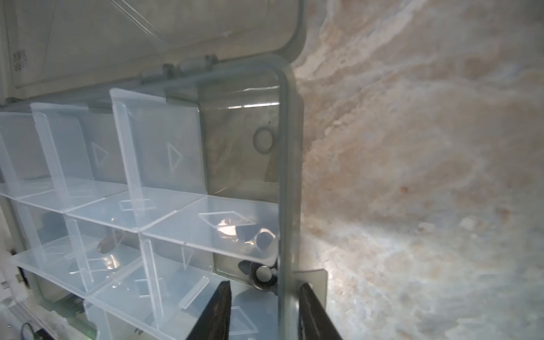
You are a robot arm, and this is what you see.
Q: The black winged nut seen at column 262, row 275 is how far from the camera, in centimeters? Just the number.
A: 13.8
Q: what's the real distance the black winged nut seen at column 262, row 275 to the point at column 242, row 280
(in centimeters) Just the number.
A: 2.0
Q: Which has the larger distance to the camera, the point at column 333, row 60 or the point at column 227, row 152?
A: point at column 227, row 152
